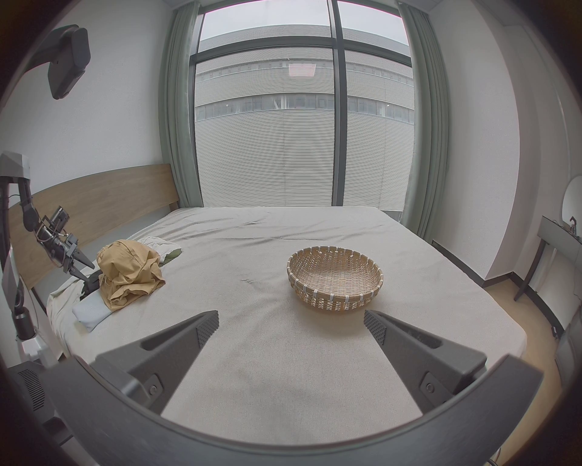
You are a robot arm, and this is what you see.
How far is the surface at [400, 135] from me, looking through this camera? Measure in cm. That's 112.9 centimetres.
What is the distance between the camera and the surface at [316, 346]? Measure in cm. Roughly 29.0 centimetres.
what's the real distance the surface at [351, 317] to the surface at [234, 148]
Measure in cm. It comes to 157.4 centimetres.
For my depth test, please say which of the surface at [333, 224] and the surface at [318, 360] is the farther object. My answer is the surface at [333, 224].
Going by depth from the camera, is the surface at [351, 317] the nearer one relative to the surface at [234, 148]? Yes.
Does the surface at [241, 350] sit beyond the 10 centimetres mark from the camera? Yes.
